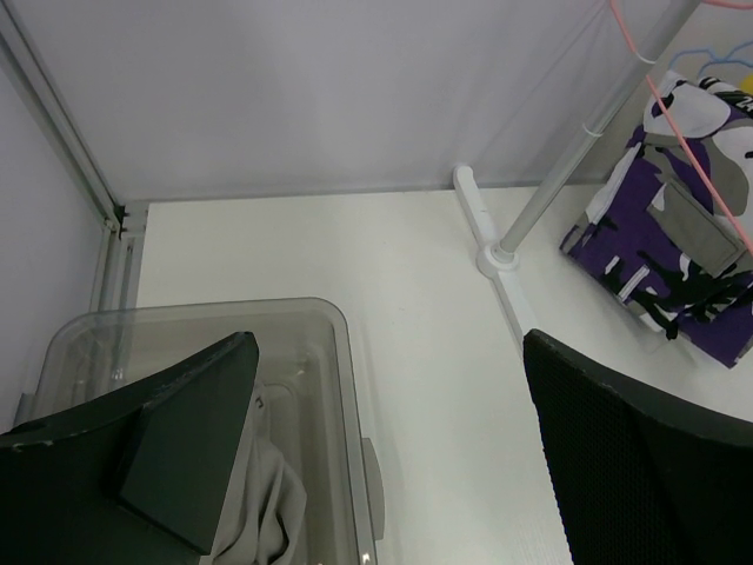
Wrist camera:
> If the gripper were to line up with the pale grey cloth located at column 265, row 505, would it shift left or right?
left
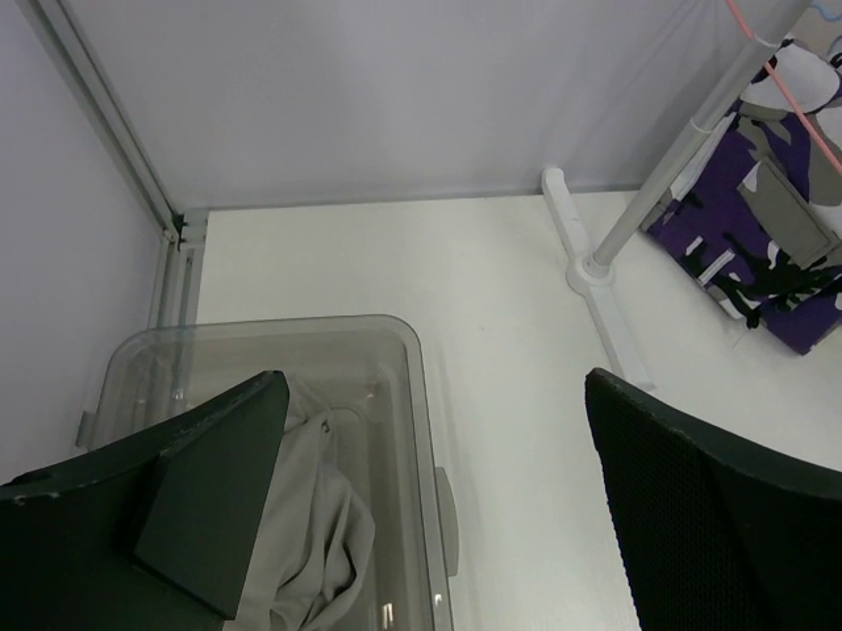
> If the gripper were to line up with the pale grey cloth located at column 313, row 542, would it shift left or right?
left
